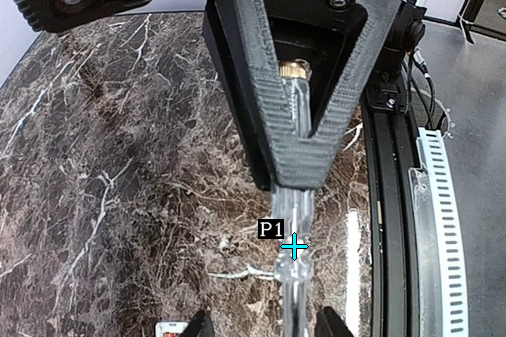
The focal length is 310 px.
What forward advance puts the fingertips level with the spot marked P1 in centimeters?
1.3 centimetres
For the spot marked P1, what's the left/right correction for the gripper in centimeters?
right by 0.9 centimetres
